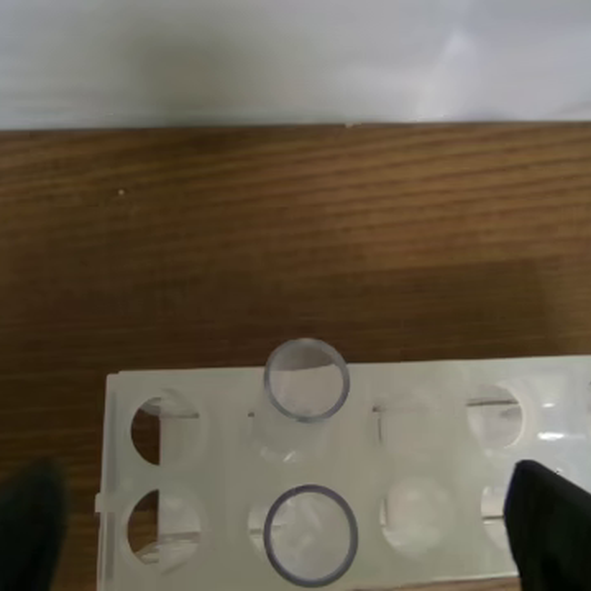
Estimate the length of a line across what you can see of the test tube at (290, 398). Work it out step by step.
Physical size ≈ 2.0 cm
Endpoints: (262, 391), (337, 410)
Apparent size = √((337 - 262)² + (410 - 391)²) = 77 px
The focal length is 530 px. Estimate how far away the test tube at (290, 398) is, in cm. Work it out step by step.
Depth = focal length · physical size / apparent size = 530 · 2.0 / 77 = 13.8 cm
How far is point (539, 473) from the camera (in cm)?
8.5
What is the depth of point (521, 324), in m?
0.244
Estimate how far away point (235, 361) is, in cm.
23.2
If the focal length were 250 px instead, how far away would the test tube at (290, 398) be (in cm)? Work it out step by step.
Depth = focal length · physical size / apparent size = 250 · 2.0 / 77 = 6.5 cm
